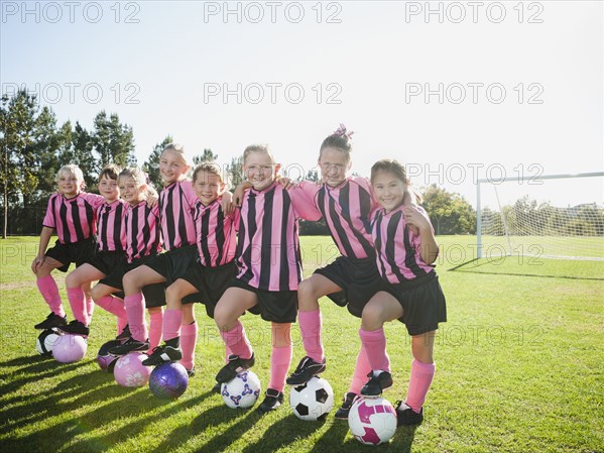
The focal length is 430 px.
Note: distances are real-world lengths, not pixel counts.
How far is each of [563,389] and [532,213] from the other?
1449cm

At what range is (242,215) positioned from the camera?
3694 mm

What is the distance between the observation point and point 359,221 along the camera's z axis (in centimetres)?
341

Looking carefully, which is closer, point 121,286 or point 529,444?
point 529,444

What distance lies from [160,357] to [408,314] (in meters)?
2.11

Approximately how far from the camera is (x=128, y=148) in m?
44.8

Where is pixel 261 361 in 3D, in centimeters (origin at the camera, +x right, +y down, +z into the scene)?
(-42, 140, 451)

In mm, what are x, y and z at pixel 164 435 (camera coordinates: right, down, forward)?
(-936, 1425, 2962)

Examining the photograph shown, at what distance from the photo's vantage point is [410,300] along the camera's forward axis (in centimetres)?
305

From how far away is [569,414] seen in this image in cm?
319

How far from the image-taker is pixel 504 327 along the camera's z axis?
5.87m

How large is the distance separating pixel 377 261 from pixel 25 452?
263 centimetres

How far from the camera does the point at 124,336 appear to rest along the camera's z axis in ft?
14.9

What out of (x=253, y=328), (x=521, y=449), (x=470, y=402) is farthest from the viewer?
(x=253, y=328)

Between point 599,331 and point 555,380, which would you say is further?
point 599,331

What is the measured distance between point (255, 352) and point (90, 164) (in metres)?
42.8

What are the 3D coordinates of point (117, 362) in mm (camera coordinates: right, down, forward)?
(-1666, 1229, 3918)

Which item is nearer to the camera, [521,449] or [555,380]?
[521,449]

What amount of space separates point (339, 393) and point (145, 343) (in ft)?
6.07

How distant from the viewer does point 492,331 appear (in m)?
5.68

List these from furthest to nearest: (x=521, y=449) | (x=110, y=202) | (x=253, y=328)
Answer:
(x=253, y=328) → (x=110, y=202) → (x=521, y=449)

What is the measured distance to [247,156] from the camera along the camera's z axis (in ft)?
11.9

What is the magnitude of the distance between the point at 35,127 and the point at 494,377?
1681 inches
